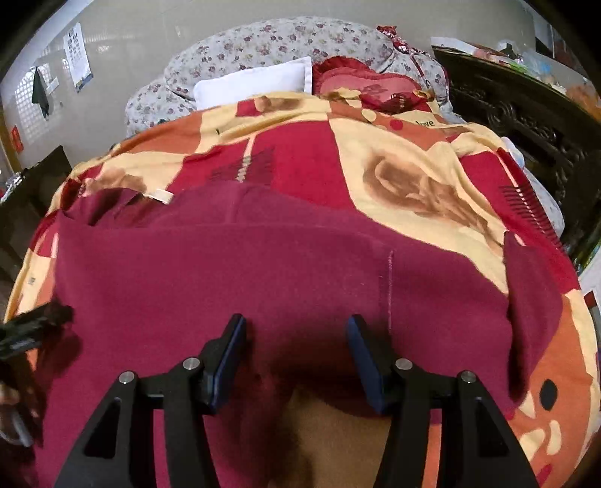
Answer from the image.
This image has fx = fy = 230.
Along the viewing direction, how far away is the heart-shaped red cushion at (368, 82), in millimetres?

It's roughly 541 millimetres from the lens.

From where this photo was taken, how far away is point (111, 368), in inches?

Roughly 4.3 inches.

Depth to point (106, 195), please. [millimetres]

Roughly 222 millimetres from the viewpoint.

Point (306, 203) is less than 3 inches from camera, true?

no

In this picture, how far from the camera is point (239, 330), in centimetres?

Depth: 10.3 centimetres.

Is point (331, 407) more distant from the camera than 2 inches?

yes

